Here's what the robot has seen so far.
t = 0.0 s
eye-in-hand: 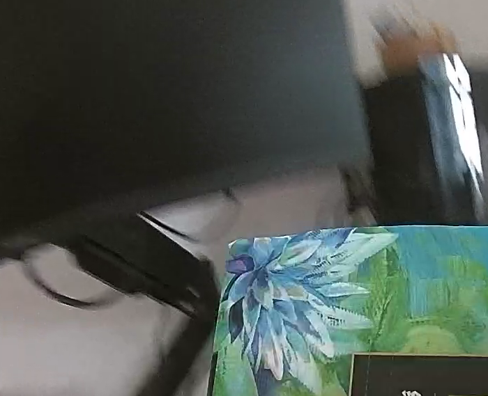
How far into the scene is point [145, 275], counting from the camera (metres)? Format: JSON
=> {"estimate_m": 0.520}
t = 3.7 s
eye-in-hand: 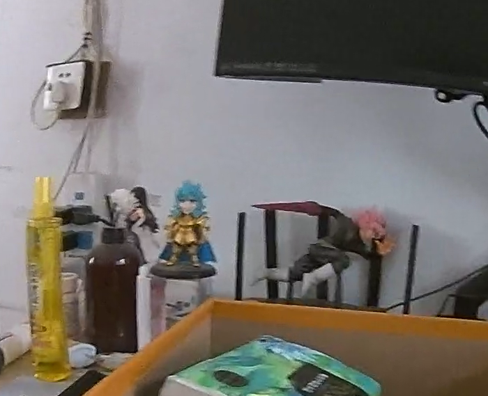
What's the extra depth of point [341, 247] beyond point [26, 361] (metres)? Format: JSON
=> {"estimate_m": 0.172}
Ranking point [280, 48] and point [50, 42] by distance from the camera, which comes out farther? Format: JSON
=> {"estimate": "point [50, 42]"}
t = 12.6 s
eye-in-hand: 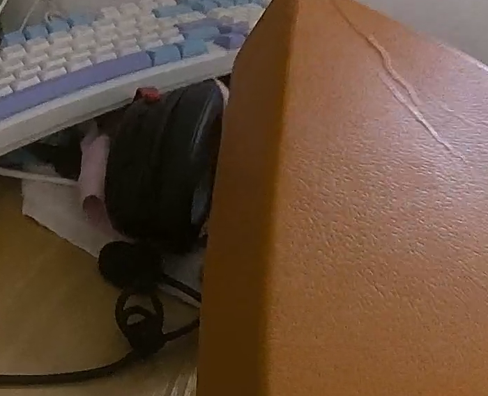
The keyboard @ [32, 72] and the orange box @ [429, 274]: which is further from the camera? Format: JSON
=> {"estimate": "keyboard"}
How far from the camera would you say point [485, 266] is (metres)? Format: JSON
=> {"estimate_m": 0.124}
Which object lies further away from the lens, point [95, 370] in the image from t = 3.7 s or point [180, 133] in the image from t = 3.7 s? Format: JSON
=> {"estimate": "point [180, 133] in the image from t = 3.7 s"}
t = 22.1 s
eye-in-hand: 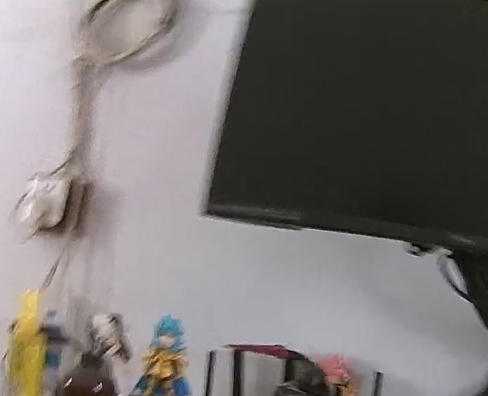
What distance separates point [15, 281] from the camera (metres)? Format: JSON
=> {"estimate_m": 0.905}
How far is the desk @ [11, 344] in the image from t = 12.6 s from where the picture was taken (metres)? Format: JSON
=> {"estimate_m": 0.203}
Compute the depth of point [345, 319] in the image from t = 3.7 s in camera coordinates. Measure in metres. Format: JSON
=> {"estimate_m": 0.378}
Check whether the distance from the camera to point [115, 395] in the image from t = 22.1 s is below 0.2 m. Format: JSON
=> {"estimate": false}
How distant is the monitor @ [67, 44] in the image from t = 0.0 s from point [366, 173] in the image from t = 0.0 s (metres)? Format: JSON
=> {"estimate_m": 0.445}
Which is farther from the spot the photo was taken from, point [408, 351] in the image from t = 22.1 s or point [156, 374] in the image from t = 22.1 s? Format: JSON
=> {"estimate": "point [408, 351] in the image from t = 22.1 s"}
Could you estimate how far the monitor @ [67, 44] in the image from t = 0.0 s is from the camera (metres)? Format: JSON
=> {"estimate_m": 0.342}
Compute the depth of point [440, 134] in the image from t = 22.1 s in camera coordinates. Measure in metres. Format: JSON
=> {"estimate_m": 0.568}
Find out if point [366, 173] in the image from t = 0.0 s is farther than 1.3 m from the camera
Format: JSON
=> {"estimate": false}
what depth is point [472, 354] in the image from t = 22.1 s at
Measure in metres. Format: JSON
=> {"estimate_m": 0.724}
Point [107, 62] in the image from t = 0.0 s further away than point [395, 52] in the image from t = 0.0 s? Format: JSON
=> {"estimate": false}
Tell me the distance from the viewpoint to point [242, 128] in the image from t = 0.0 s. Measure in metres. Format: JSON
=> {"estimate_m": 0.399}
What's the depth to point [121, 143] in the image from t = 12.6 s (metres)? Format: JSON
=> {"estimate_m": 0.264}
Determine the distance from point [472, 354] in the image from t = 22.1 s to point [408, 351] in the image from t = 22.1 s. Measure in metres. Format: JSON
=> {"estimate_m": 0.105}
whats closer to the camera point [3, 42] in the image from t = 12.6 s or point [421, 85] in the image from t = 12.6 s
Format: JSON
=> {"estimate": "point [421, 85] in the image from t = 12.6 s"}
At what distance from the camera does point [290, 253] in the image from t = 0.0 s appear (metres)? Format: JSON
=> {"estimate_m": 0.138}
